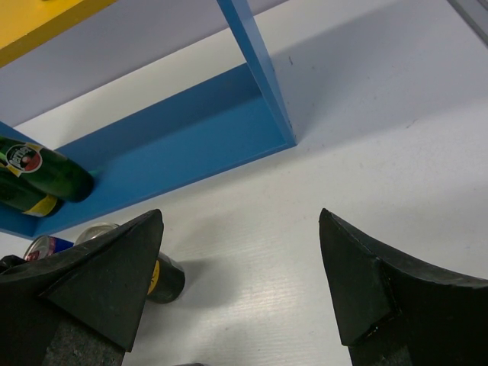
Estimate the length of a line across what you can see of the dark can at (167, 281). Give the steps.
Physical span ~ 5.3 cm
Edge pixels: (162, 303), (173, 261)
Span in the image = sqrt((173 - 162)**2 + (303 - 261)**2) = 43 px
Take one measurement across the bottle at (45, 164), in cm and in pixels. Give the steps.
Physical span ~ 6.0 cm
Edge pixels: (34, 186), (52, 151)
Span in the image = sqrt((52 - 34)**2 + (186 - 151)**2) = 39 px
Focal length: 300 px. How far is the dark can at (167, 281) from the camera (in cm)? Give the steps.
Distance from the camera = focal length * physical span / span in the image = 300 * 5.3 / 43 = 37.0 cm
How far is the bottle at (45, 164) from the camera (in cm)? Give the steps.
Distance from the camera = focal length * physical span / span in the image = 300 * 6.0 / 39 = 46.2 cm
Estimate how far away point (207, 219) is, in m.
0.426
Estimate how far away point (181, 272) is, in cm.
38.9
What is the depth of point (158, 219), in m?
0.145
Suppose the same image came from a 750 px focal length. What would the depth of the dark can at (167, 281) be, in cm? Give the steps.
Distance from the camera = focal length * physical span / span in the image = 750 * 5.3 / 43 = 92.4 cm
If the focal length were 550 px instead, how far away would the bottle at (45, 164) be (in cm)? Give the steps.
Distance from the camera = focal length * physical span / span in the image = 550 * 6.0 / 39 = 84.6 cm
